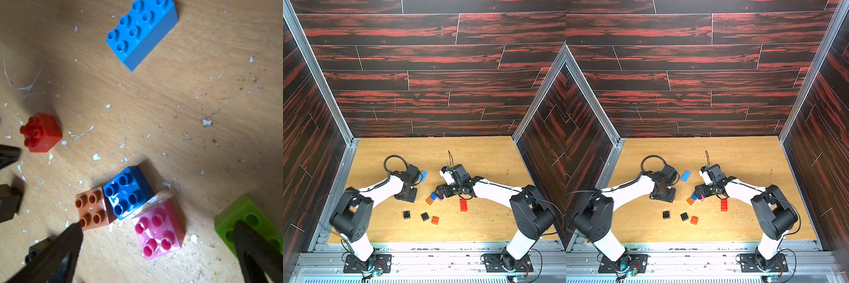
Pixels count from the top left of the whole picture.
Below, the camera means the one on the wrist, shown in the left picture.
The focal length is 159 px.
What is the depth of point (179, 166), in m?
0.139
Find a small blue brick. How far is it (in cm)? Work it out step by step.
Location: (127, 192)
Endpoints: (110, 204), (145, 178)
Span in pixels = sqrt((145 - 110)^2 + (204 - 178)^2) = 44 px
Actual span: about 3.7 cm
Distance = focal length * actual span / span in pixels = 159 * 3.7 / 44 = 13.4 cm
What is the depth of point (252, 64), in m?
0.126
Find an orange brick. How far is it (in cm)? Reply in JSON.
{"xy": [92, 208], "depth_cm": 14.4}
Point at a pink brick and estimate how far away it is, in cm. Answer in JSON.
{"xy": [158, 228], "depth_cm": 12.2}
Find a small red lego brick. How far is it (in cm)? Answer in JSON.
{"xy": [41, 132], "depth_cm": 17.2}
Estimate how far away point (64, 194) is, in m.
0.181
